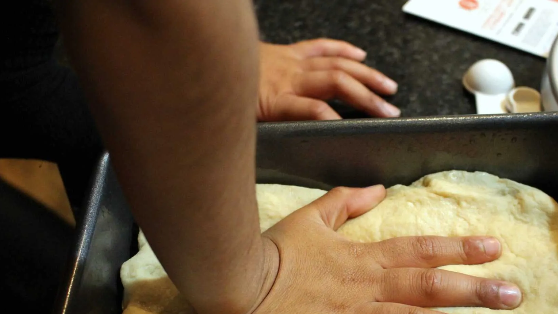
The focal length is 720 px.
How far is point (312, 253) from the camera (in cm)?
35.8
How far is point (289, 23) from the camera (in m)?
0.56
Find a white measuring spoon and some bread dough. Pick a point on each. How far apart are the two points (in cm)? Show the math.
White measuring spoon: at (489, 84), depth ≈ 48.5 cm
Bread dough: at (402, 212), depth ≈ 39.9 cm
Offset in the image plane ≈ 11.3 cm
Depth offset = 48.5 - 39.9 = 8.6 cm
Total distance = √(offset in the image plane² + depth offset²) = √(11.3² + 8.6²) = 14.2 cm
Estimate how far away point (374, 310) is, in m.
0.34
